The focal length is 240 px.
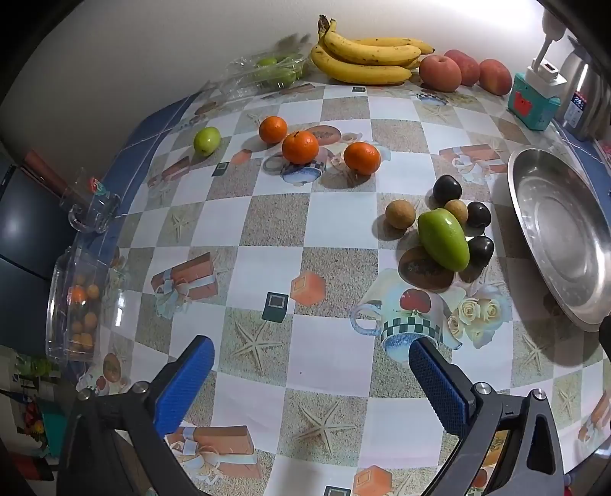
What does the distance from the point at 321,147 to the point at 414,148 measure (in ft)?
0.36

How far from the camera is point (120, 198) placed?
327mm

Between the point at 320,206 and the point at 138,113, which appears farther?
the point at 138,113

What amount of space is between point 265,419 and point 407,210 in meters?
0.21

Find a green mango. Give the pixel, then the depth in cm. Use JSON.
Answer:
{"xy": [443, 239], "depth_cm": 15.7}

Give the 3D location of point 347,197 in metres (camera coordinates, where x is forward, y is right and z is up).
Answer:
(0.220, 0.037, 0.070)

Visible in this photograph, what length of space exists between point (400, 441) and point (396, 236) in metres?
0.17

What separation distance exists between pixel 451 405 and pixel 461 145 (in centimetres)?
28.4

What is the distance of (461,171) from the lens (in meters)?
0.20

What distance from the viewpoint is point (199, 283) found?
0.722 ft

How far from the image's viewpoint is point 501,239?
172 mm

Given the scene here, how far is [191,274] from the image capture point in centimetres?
22.6

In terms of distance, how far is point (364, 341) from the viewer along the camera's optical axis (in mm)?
172

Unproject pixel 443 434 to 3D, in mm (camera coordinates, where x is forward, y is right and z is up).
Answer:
(130, 108, -133)

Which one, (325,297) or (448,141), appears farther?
(448,141)

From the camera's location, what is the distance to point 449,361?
0.500ft

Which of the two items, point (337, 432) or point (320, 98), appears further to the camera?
point (320, 98)

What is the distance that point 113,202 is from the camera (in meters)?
0.32
